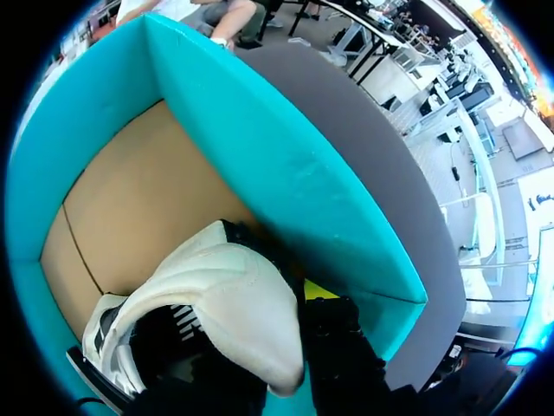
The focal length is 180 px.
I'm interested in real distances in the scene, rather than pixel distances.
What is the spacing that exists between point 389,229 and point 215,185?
0.160 m

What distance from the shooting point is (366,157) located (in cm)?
25.1

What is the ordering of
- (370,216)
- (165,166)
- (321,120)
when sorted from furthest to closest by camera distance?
(321,120) → (165,166) → (370,216)

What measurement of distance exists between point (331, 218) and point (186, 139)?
0.180 meters

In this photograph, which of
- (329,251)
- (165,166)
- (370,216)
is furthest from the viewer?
(165,166)

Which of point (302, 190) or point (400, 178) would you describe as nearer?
point (302, 190)

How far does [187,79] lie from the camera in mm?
80

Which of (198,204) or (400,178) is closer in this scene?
(198,204)

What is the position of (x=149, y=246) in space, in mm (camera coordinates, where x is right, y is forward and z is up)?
(-140, 140, -33)

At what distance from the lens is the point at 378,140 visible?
26.8 cm

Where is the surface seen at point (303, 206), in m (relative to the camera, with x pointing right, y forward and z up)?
(0.007, 0.091, 0.003)

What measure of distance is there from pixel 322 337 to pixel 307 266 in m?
0.103

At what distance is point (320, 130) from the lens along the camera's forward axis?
234mm

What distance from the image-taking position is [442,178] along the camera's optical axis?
1759 mm

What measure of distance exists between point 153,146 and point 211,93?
5.38 inches

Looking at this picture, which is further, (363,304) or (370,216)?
(363,304)

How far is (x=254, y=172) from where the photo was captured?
107 mm

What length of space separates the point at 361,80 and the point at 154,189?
6.498 ft

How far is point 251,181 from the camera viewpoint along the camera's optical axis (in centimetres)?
12.2

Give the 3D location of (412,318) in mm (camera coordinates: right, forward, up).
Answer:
(59, 62, -50)

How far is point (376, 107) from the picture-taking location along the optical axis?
28.9 cm

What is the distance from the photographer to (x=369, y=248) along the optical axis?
72mm

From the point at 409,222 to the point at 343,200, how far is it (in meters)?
0.268
